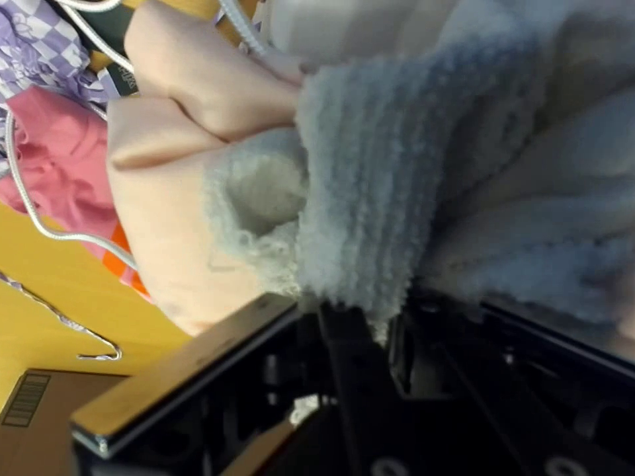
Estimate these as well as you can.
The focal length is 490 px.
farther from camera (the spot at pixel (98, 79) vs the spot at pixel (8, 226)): spot at pixel (8, 226)
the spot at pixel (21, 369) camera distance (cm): 69
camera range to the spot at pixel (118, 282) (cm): 53
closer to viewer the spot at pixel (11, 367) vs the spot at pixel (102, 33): spot at pixel (102, 33)
